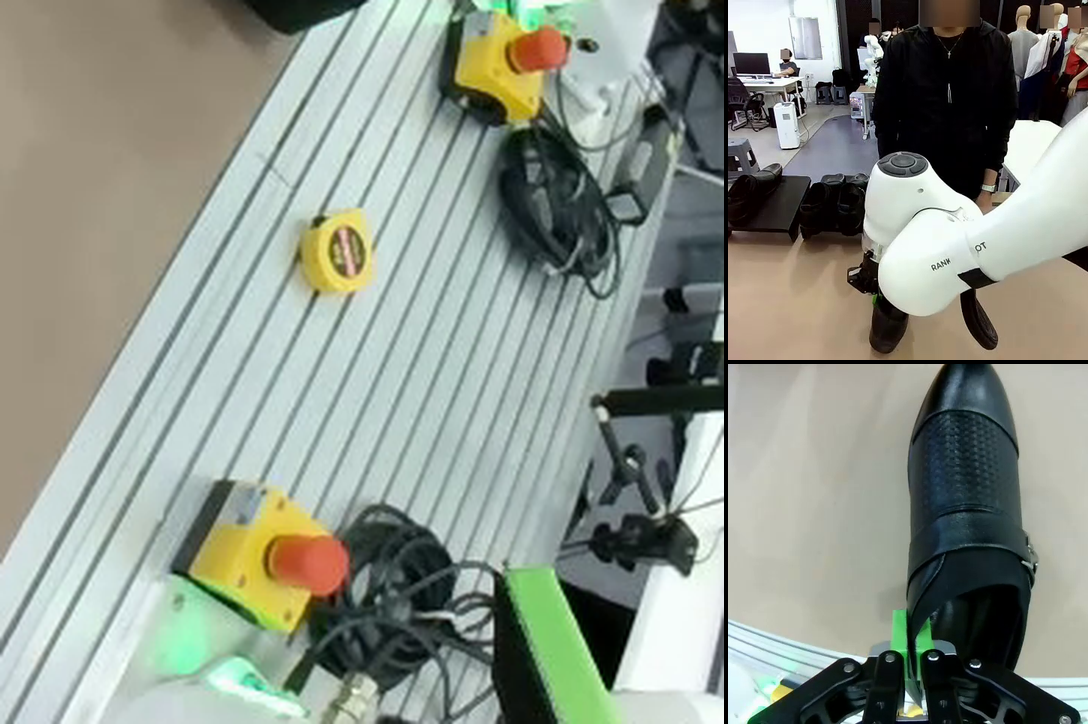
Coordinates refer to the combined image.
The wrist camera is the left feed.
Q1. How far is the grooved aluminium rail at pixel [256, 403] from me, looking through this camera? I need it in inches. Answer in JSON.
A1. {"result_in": 28.1}

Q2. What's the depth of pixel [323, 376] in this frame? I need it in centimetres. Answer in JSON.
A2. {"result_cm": 76.1}

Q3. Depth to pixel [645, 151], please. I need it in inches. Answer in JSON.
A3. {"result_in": 43.2}

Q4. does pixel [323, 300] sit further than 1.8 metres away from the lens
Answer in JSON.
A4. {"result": false}

